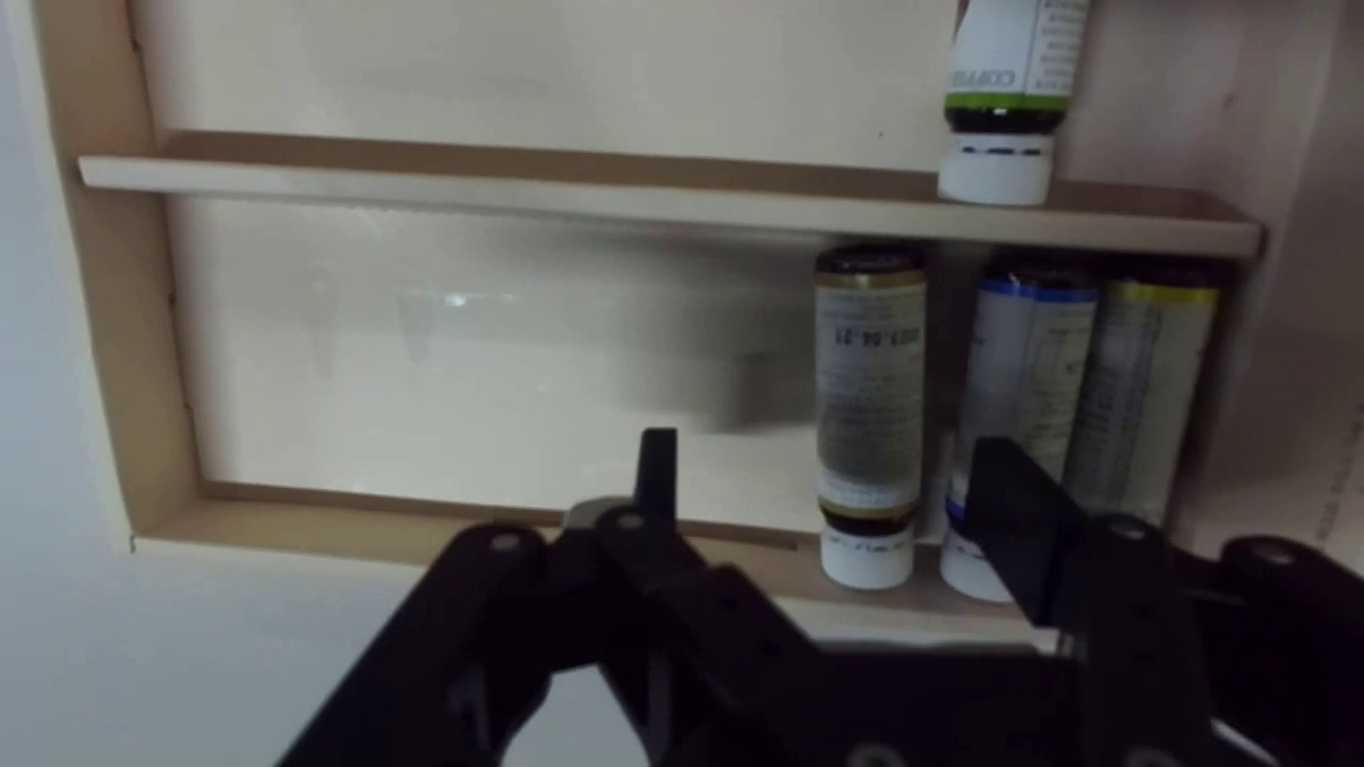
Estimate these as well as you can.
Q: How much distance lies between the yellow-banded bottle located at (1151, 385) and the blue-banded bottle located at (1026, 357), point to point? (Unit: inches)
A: I'd say 1.0 inches.
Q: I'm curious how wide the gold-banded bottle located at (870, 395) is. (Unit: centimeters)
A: About 2.4 centimeters across.
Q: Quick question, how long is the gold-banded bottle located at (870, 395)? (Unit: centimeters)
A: around 8.1 centimeters
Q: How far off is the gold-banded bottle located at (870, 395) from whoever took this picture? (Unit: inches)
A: Approximately 6.7 inches.
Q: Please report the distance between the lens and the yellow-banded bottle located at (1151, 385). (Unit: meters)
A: Estimated at 0.164 meters.
